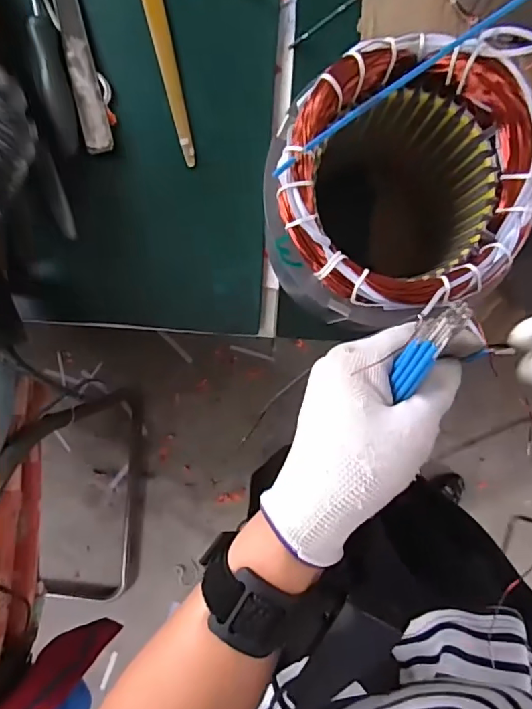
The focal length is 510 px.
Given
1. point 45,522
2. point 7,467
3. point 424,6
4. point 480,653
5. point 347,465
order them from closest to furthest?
point 347,465 → point 480,653 → point 424,6 → point 7,467 → point 45,522

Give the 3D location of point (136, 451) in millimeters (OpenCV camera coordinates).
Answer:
(-320, 245, 1243)

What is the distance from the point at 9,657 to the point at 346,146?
0.814 meters

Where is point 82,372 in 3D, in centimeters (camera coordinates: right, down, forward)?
(-45.0, 5.2, 124.9)

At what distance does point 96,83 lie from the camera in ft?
1.444

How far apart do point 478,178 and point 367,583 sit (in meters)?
0.364

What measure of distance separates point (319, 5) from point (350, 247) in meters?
0.190

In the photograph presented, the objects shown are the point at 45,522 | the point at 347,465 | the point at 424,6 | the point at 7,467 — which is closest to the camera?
the point at 347,465

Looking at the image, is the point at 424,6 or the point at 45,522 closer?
the point at 424,6

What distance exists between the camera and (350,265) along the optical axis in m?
0.273

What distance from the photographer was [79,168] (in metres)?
0.443

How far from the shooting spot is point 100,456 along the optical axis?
1.248 meters

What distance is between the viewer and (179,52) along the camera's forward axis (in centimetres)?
43.9

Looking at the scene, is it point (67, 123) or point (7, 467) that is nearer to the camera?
point (67, 123)

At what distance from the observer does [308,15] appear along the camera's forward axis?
0.434 meters

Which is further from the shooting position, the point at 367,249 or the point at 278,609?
the point at 367,249

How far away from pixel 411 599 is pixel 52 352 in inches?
40.83

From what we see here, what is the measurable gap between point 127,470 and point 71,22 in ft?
3.294

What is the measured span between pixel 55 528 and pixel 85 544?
0.274 ft

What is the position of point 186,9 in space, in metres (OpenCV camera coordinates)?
(-0.065, -0.278, 0.439)

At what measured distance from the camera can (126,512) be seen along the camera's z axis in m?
1.242

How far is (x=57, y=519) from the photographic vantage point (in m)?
1.241

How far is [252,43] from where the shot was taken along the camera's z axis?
0.440 meters
